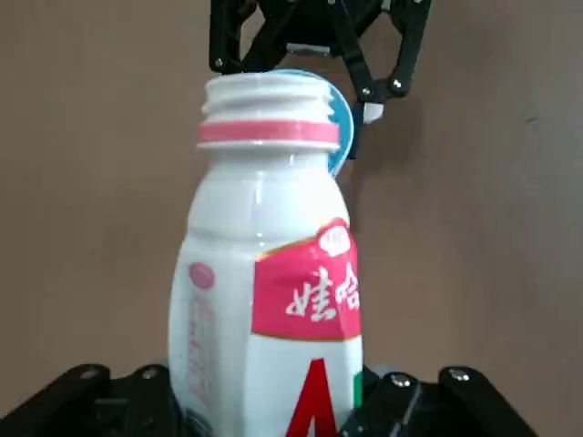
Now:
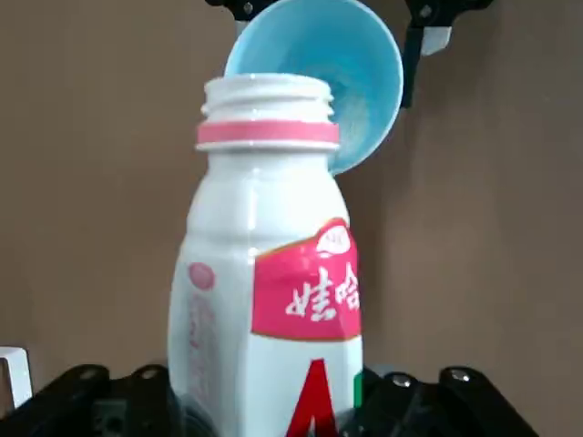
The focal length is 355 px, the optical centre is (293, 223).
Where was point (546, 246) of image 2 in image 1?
[472, 298]
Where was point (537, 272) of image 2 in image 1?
[467, 322]
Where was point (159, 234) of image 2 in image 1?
[128, 264]
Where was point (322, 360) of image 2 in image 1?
moved
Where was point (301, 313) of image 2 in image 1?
moved
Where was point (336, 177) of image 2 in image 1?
hidden
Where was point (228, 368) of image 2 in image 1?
moved
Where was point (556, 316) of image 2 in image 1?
[486, 364]
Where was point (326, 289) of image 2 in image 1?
moved
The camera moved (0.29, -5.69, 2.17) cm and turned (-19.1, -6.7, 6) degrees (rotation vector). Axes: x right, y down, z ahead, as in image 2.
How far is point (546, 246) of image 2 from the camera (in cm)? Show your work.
Match in image 1: (472, 298)
Lens distortion: small
Corrected for the turn = (472, 298) rotated by (19.1, 6.7, -6) degrees = (528, 157)
Shift in y = 157 - 246 = -89 px
Pixels from centre = 157 - 223 = -66 px
Depth = (focal length * move down - pixels from centre * move ahead) / shift = (355 * (-5.69) - (-66) * 2.17) / (-89) = (-2019.95 - (-143.22)) / (-89) = -1876.73 / (-89) = 21.1 cm
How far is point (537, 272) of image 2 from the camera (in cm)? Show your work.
Match in image 1: (467, 322)
Lens distortion: small
Corrected for the turn = (467, 322) rotated by (19.1, 6.7, -6) degrees = (520, 182)
Shift in y = 182 - 272 = -90 px
Pixels from centre = 182 - 223 = -41 px
Depth = (focal length * move down - pixels from centre * move ahead) / shift = (355 * (-5.69) - (-41) * 2.17) / (-90) = (-2019.95 - (-88.97)) / (-90) = -1930.98 / (-90) = 21.5 cm
